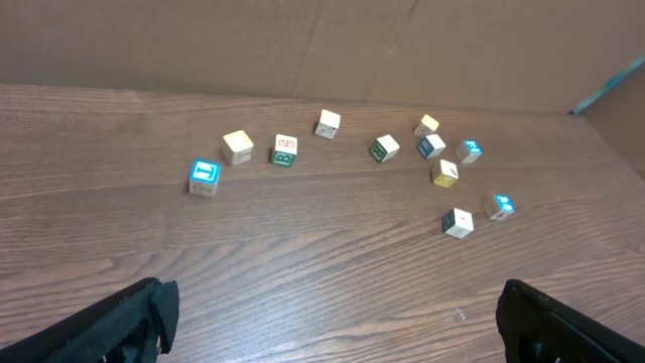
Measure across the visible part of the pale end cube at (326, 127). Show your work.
True size ~ 4.0 cm
Edge pixels: (324, 136), (332, 112)
Size in the image = sqrt((332 - 324)**2 + (136 - 112)**2) = 25 px
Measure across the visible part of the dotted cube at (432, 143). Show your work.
True size ~ 4.3 cm
Edge pixels: (422, 155), (439, 137)
Size in the image = sqrt((439 - 422)**2 + (155 - 137)**2) = 25 px
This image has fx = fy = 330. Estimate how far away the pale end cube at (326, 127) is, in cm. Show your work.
Depth = focal length * true size / size in the image = 330 * 4.0 / 25 = 52.8 cm
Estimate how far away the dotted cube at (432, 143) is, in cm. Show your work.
Depth = focal length * true size / size in the image = 330 * 4.3 / 25 = 56.8 cm
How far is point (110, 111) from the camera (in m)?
0.430
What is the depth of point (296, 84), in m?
0.549
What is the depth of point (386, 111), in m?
0.629
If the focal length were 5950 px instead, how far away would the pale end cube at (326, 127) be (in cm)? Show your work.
Depth = focal length * true size / size in the image = 5950 * 4.0 / 25 = 952.0 cm
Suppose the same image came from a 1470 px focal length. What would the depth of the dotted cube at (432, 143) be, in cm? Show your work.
Depth = focal length * true size / size in the image = 1470 * 4.3 / 25 = 252.8 cm
